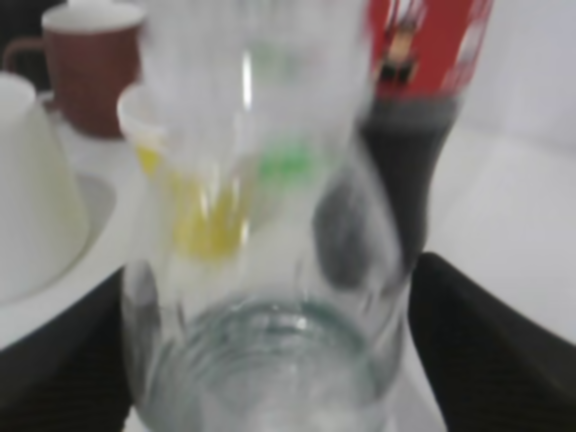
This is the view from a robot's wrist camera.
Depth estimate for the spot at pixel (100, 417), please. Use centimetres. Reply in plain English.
Approximately 9 centimeters.

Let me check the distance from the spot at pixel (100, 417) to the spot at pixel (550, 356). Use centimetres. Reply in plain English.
About 8 centimeters, straight-line.

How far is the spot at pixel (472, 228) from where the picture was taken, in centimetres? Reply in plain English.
32 centimeters, roughly.

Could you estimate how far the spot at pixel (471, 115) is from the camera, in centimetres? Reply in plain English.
Depth: 44 centimeters.

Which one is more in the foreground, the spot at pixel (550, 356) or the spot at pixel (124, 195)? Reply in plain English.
The spot at pixel (550, 356) is closest.

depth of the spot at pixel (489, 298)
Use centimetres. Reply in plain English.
9 centimeters or so.

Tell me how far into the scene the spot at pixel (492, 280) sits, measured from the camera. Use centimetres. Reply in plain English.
Around 28 centimeters.

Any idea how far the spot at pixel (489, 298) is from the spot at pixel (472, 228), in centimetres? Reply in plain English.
The distance is about 25 centimeters.

